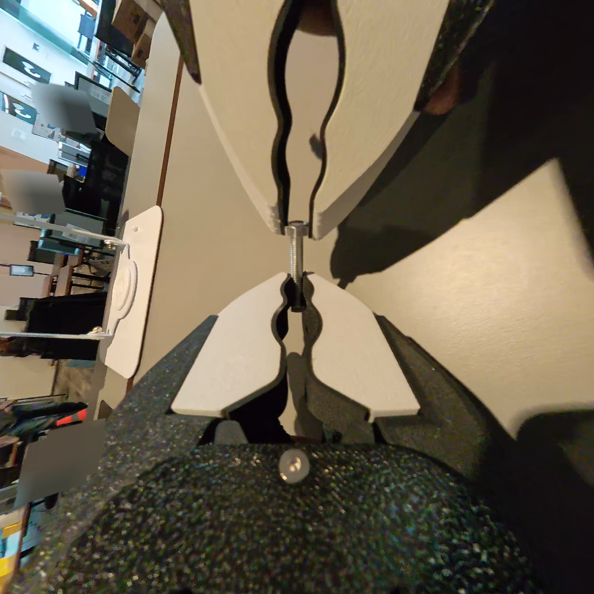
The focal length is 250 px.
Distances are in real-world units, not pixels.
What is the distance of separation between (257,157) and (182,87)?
38.6 centimetres

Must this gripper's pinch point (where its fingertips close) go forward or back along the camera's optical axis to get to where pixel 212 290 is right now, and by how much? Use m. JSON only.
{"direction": "forward", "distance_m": 0.079}

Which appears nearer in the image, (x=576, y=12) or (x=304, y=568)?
(x=304, y=568)

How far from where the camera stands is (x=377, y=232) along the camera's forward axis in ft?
0.43

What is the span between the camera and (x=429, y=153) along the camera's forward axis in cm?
12.0

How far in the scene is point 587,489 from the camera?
76mm

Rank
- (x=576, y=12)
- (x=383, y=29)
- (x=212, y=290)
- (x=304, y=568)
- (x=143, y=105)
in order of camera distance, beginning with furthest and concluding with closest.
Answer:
(x=143, y=105) → (x=212, y=290) → (x=576, y=12) → (x=383, y=29) → (x=304, y=568)

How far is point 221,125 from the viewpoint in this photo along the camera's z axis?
8.1 cm

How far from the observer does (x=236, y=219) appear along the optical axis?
0.21 metres

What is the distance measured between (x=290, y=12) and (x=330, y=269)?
0.10 m

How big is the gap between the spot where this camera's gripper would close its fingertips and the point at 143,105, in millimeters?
550

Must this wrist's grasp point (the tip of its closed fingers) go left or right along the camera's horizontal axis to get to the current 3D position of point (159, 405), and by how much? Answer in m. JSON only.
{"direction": "left", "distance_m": 0.035}

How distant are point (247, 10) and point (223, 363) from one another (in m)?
0.09

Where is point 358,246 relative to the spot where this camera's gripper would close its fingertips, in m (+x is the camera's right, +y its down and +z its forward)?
(0.034, -0.018, -0.006)

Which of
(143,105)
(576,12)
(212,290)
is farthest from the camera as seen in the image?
(143,105)

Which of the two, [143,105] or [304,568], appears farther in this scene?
[143,105]

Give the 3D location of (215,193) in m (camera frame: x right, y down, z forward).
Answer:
(-0.081, -0.102, 0.246)

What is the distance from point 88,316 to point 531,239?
9.111 ft

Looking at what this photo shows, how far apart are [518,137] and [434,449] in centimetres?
12.1

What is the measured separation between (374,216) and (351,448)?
0.11 metres

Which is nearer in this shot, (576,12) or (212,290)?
(576,12)

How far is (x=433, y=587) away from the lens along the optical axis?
0.04m

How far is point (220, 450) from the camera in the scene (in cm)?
5.2

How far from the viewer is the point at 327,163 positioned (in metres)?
0.08

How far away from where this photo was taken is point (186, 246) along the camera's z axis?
0.27 meters

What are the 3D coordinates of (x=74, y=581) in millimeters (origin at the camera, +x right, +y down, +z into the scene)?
(-33, 42, 37)

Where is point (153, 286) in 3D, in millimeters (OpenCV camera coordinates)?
(-178, -12, 309)
